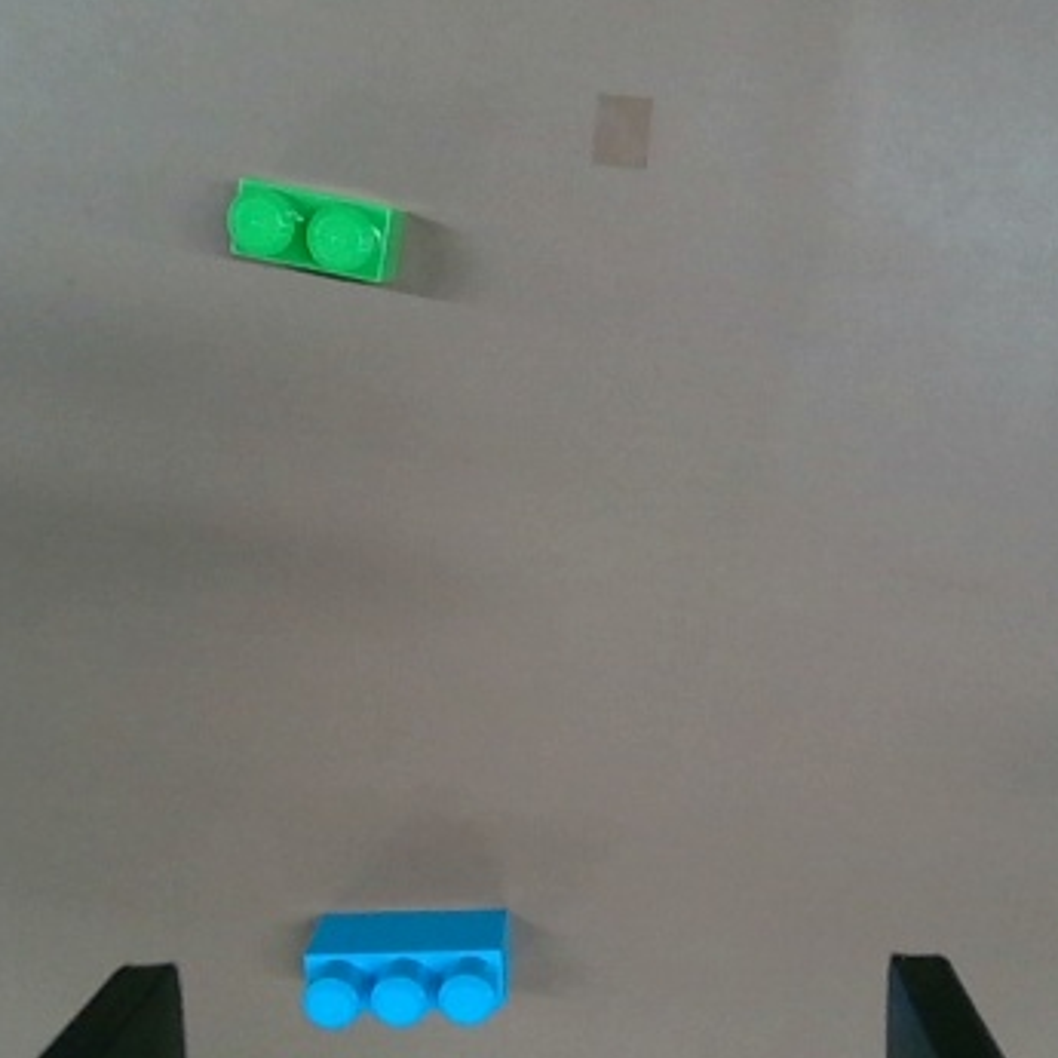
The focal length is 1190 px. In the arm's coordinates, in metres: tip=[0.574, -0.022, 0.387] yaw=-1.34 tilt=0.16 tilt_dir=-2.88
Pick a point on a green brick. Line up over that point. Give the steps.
Green brick: pixel (314, 231)
Spot straight below the gripper: (589, 455)
Offset right in the image ~ -0.109 m
Offset up in the image ~ 0.102 m
Image right, in the arm's axes = (cos(yaw), sin(yaw)) = (cos(-1.34), sin(-1.34)) = (0.229, -0.973)
Image up, in the arm's axes = (-sin(yaw), cos(yaw)) = (0.973, 0.229)
Move = offset right * image right + offset up * image up = -0.109 * (0.229, -0.973) + 0.102 * (0.973, 0.229) = (0.074, 0.129) m
Target = tip + move = (0.574, -0.022) + (0.074, 0.129) = (0.648, 0.107) m
Distance to move = sqrt(0.074**2 + 0.129**2) = 0.149 m
Lined up to begin with (within 0.02 m)? 0.149 >= 0.02, so no
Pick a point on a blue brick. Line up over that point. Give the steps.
Blue brick: pixel (406, 967)
Spot straight below the gripper: (589, 455)
Offset right in the image ~ -0.095 m
Offset up in the image ~ -0.245 m
Image right, in the arm's axes = (cos(yaw), sin(yaw)) = (cos(-1.34), sin(-1.34)) = (0.229, -0.973)
Image up, in the arm's axes = (-sin(yaw), cos(yaw)) = (0.973, 0.229)
Move = offset right * image right + offset up * image up = -0.095 * (0.229, -0.973) + (-0.245) * (0.973, 0.229) = (-0.260, 0.036) m
Target = tip + move = (0.574, -0.022) + (-0.260, 0.036) = (0.314, 0.014) m
Distance to move = sqrt((-0.260)**2 + 0.036**2) = 0.262 m
Lined up to begin with (within 0.02 m)? 0.262 >= 0.02, so no
